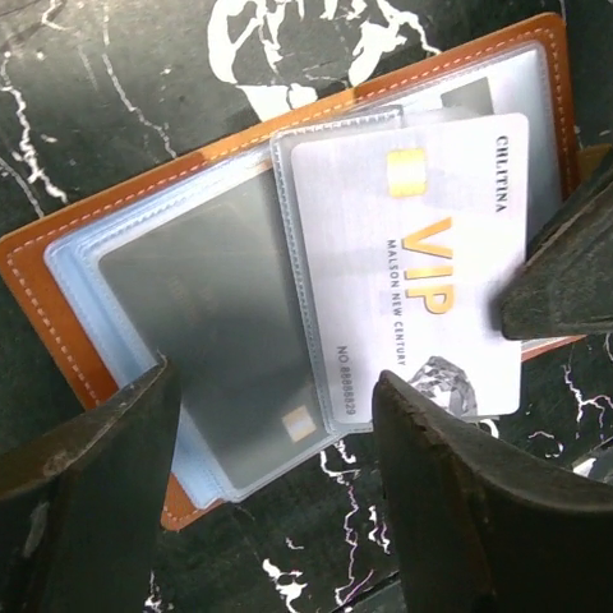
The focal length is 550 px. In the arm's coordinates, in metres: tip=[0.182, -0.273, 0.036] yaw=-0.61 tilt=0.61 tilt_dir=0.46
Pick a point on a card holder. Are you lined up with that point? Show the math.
Card holder: pixel (58, 245)
Where the gripper would land, going straight down: (259, 361)
Error right in the image ≈ -0.050 m
Error up in the image ≈ 0.037 m
Image right, in the arm's axes = (cos(yaw), sin(yaw)) = (cos(-0.61), sin(-0.61)) = (0.820, -0.573)
Image up, in the arm's axes = (-sin(yaw), cos(yaw)) = (0.573, 0.820)
Move = error right × image right + error up × image up = -0.050 × (0.820, -0.573) + 0.037 × (0.573, 0.820) = (-0.020, 0.059) m
Goal = tip + move = (0.182, -0.273) + (-0.020, 0.059) = (0.162, -0.214) m
Length of the move = √((-0.020)² + 0.059²) = 0.062 m
Lined up (within 0.02 m)? 0.062 ≥ 0.02, so no
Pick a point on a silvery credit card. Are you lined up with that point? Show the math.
Silvery credit card: pixel (411, 192)
Where the gripper would land, going straight down: (259, 361)
Error right in the image ≈ 0.032 m
Error up in the image ≈ 0.050 m
Image right, in the arm's axes = (cos(yaw), sin(yaw)) = (cos(-0.61), sin(-0.61)) = (0.820, -0.573)
Image up, in the arm's axes = (-sin(yaw), cos(yaw)) = (0.573, 0.820)
Move = error right × image right + error up × image up = 0.032 × (0.820, -0.573) + 0.050 × (0.573, 0.820) = (0.055, 0.023) m
Goal = tip + move = (0.182, -0.273) + (0.055, 0.023) = (0.237, -0.250) m
Length of the move = √(0.055² + 0.023²) = 0.060 m
Lined up (within 0.02 m)? 0.060 ≥ 0.02, so no
